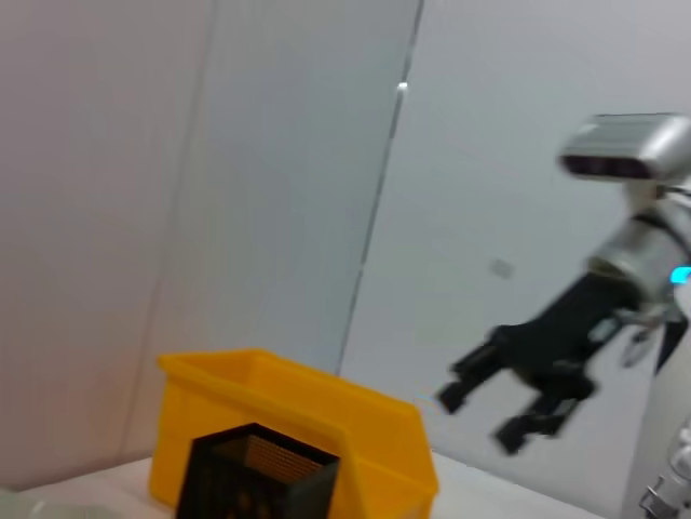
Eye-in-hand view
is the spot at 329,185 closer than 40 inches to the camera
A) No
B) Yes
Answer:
B
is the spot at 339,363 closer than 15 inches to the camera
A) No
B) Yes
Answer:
A
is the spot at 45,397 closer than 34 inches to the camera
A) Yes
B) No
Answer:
A
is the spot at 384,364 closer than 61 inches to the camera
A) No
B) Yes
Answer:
B
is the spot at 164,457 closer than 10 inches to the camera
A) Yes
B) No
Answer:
B
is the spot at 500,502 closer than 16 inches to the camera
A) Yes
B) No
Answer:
B
